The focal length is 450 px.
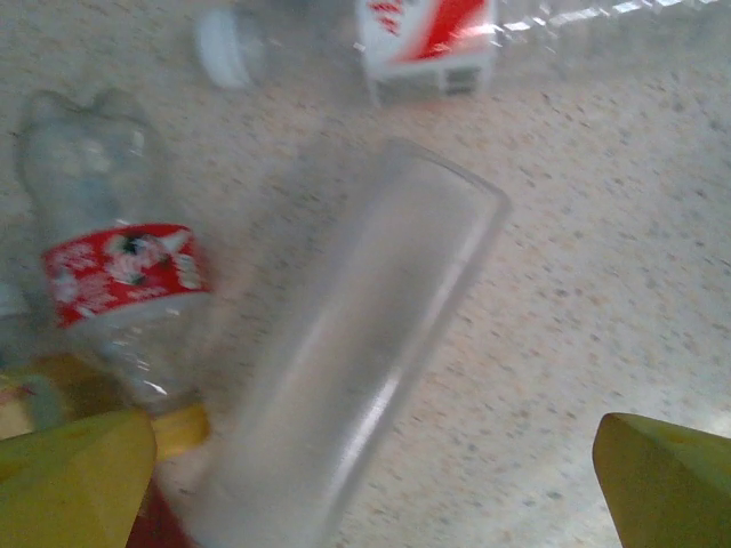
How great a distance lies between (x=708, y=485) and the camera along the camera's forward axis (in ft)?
0.207

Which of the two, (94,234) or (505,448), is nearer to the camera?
(94,234)

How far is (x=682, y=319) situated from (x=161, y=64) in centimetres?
28.8

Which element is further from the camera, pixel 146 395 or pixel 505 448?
pixel 505 448

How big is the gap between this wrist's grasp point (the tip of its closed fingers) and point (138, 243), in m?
0.126

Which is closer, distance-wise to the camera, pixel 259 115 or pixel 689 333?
pixel 689 333

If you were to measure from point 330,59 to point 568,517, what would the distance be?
24.7 centimetres

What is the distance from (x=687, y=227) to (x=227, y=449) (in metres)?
0.242

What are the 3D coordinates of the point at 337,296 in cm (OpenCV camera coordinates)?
(-1.4, 1.1, 21.9)

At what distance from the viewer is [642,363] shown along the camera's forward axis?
0.200m

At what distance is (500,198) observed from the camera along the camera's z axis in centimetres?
21.1

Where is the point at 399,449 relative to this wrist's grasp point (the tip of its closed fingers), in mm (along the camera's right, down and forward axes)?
(15, 50, 119)

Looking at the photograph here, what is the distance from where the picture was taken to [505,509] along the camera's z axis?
0.205 metres

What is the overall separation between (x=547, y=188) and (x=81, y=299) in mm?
205

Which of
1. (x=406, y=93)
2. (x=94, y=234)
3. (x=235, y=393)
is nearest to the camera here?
(x=94, y=234)

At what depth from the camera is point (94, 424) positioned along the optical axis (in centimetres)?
8.3

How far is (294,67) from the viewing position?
8.93 inches

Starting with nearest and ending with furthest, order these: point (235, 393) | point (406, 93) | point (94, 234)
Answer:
point (94, 234)
point (406, 93)
point (235, 393)

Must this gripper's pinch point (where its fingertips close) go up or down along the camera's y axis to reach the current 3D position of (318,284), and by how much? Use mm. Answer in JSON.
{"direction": "up", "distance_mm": 29}

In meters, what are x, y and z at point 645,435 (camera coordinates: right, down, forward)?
(0.049, 0.028, 0.077)

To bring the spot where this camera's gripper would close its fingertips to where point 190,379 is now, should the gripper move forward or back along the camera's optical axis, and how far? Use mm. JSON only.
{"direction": "forward", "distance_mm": 96}

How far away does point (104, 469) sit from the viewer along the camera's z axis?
0.258 ft

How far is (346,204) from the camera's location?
0.722ft

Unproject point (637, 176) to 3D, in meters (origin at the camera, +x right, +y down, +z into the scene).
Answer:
(0.126, -0.045, 0.204)

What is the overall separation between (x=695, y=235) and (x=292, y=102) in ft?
0.659

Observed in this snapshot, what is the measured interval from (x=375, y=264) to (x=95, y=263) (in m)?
0.118

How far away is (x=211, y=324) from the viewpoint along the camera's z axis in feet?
0.743
